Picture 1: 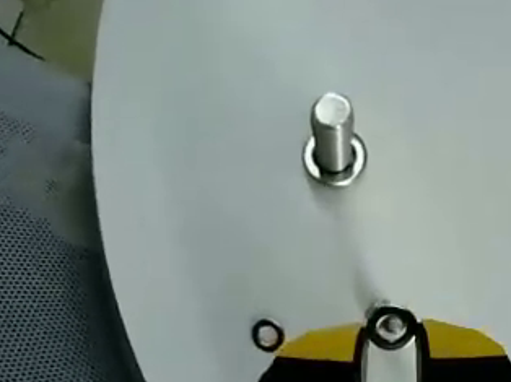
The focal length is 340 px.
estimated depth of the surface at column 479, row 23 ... 21.2cm
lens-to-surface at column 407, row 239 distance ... 18.0cm
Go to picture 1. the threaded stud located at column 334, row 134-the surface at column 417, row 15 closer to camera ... The threaded stud located at column 334, row 134
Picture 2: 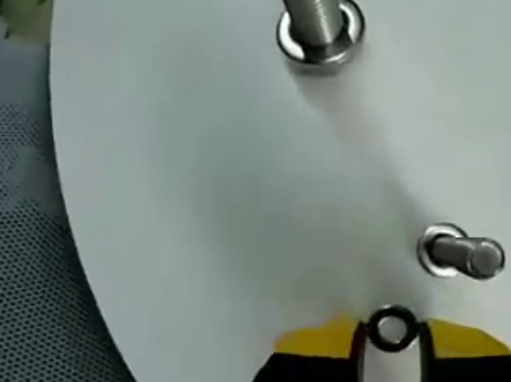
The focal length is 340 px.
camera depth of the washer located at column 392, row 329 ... 11.6cm
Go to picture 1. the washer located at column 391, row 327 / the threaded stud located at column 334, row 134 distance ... 8.4cm
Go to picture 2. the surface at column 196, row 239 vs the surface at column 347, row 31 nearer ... The surface at column 347, row 31
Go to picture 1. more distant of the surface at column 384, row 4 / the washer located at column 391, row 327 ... The surface at column 384, row 4
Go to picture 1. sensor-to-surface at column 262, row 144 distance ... 21.9cm
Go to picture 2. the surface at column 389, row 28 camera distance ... 13.3cm
